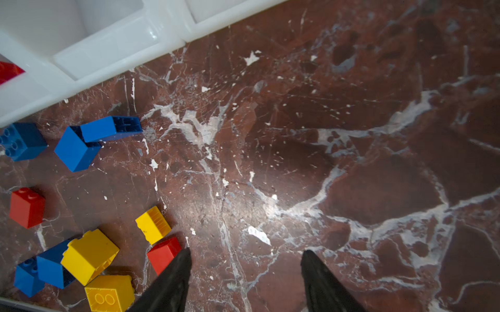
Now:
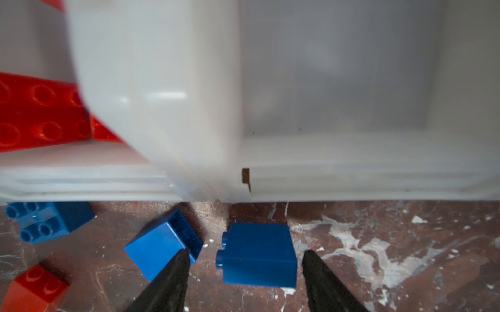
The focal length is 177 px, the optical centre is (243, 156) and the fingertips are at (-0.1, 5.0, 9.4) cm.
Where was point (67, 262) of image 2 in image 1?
[41, 182]
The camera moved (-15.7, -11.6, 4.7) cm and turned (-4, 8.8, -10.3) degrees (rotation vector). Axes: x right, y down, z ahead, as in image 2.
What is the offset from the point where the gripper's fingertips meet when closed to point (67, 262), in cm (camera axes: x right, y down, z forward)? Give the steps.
In image 1: (41, 182)
Lens distortion: small
Corrected for the turn = (41, 182) rotated by (4, -8.8, 10.3) degrees = (-36, 126)
Shift in y = 126 - 262 = -136 px
Pixels from centre = 126 - 156 = -30 px
Depth = (focal length * move down - pixels from centre * move ahead) / shift = (177 * (-11.6) - (-30) * 4.7) / (-136) = (-2053.2 - (-141)) / (-136) = -1912.2 / (-136) = 14.1 cm
Right of the camera ~ -14.1 cm
Down from the camera ~ 8.0 cm
Offset = (right, down, depth) - fingertips = (-14.1, 8.0, 14.1) - (-0.1, 5.0, 9.4) = (-14.0, 3.0, 4.7) cm
Would the fingertips close on that exact spot? no
